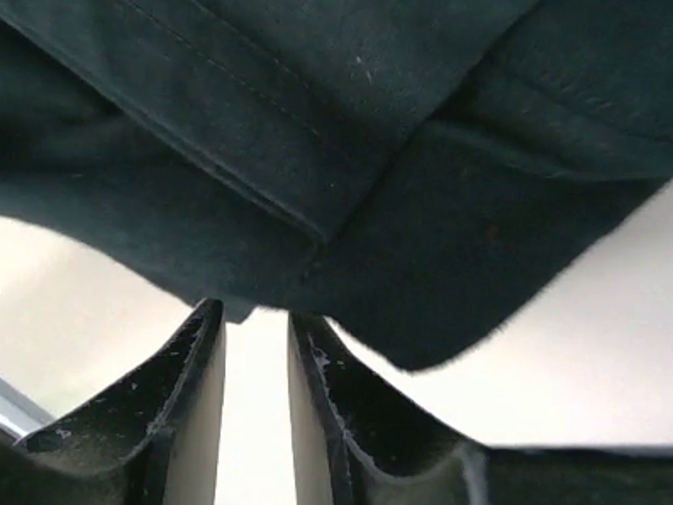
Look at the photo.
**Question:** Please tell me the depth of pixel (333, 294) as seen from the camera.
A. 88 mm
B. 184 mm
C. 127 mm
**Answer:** C.

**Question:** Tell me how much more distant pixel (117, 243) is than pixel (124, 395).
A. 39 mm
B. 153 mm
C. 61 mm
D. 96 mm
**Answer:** A.

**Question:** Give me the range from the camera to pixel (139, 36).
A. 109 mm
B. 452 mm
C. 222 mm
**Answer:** A.

